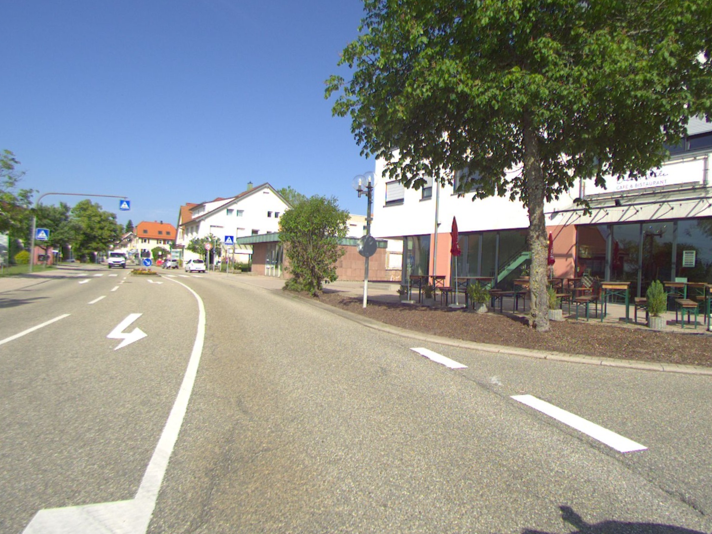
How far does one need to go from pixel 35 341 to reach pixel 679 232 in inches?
589

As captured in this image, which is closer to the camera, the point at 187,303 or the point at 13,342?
the point at 13,342

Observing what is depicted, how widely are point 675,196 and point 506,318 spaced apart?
7042mm

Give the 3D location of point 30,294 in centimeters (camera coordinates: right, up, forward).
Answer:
(-1141, -93, 1714)

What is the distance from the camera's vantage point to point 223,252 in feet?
224

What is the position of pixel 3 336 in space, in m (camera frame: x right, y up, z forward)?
(-5.96, -1.13, 8.27)

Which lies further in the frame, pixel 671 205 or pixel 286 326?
pixel 671 205

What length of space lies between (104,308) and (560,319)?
11339 mm

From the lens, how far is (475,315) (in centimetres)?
1051

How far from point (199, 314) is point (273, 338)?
13.4 ft

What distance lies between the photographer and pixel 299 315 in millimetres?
12248

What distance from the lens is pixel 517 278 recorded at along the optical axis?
10.8m

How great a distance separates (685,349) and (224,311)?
10207mm

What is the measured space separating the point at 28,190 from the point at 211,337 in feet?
78.1

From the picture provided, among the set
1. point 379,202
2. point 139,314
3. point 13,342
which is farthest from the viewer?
point 379,202

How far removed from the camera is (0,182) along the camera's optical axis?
2622 cm

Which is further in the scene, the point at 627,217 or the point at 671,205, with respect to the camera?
the point at 627,217

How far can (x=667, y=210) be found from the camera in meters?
13.0

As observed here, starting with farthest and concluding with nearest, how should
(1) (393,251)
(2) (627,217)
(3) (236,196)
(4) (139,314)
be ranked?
(3) (236,196), (1) (393,251), (2) (627,217), (4) (139,314)

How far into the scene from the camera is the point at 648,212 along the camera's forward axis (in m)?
13.4

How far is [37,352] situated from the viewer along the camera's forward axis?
6.95m

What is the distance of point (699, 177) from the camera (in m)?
12.2

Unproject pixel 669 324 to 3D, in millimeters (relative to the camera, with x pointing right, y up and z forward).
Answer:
(5731, -1017, 8538)
